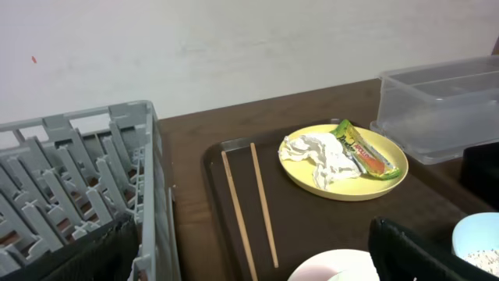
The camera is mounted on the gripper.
- Would a 14 cm advance of the TCP along its approach vector fall short of the plate at [361, 188]?
1) Yes
2) No
- 1
- Are the gripper fingertips closer than 64 cm to the pale blue bowl at [475, 234]?
1) Yes
2) No
- 1
- How far left or right of the fingertips is the plate at [361, 188]?
1) left 14.9 cm
2) right 14.9 cm
- 2
